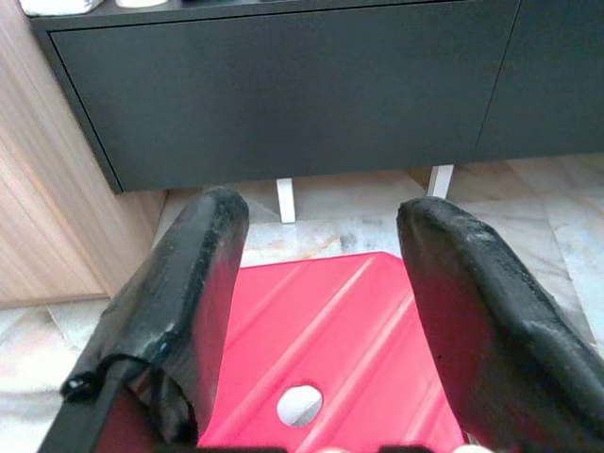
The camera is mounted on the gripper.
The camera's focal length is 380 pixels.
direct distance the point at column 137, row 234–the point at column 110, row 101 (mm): 335
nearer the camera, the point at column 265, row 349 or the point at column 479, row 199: point at column 265, row 349
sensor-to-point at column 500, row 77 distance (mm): 706
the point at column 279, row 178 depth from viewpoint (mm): 827
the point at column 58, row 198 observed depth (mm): 629
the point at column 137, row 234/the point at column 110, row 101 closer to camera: point at column 110, row 101
